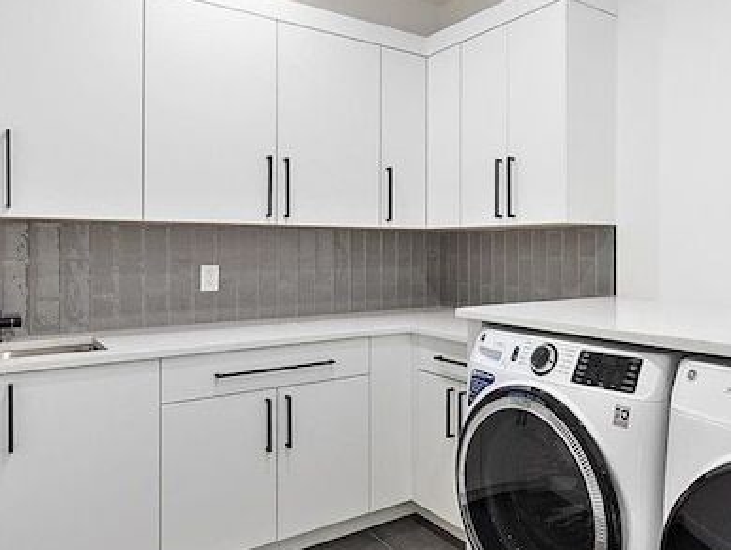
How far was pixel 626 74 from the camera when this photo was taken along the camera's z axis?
7.96 ft

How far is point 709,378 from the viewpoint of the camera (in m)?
1.25

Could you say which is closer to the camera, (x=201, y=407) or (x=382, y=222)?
(x=201, y=407)

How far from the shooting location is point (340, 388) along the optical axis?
264 centimetres

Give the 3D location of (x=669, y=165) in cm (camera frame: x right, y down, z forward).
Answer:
(118, -42, 228)

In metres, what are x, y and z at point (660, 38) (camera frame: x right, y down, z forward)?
(1.16, -0.93, 2.29)

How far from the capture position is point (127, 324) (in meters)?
2.81

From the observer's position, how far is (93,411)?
2.18 m

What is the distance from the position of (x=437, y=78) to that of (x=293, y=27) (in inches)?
29.0

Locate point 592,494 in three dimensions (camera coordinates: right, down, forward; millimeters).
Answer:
(542, 520, 1471)

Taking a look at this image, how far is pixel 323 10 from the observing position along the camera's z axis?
292cm

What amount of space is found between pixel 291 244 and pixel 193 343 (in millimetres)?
916

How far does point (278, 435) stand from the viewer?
8.21 ft

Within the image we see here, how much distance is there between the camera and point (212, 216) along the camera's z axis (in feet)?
8.66

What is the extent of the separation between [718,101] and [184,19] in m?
2.06

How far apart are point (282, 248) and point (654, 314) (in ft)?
6.12

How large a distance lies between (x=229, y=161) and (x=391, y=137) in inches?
32.1

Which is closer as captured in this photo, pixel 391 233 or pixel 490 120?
pixel 490 120

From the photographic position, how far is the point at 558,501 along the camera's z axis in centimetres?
161

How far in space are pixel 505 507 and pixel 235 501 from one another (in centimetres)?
109

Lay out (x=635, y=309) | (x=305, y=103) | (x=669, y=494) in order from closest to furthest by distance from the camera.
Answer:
(x=669, y=494) < (x=635, y=309) < (x=305, y=103)

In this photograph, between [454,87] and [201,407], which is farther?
[454,87]

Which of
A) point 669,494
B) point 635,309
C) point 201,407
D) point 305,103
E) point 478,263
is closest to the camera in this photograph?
point 669,494
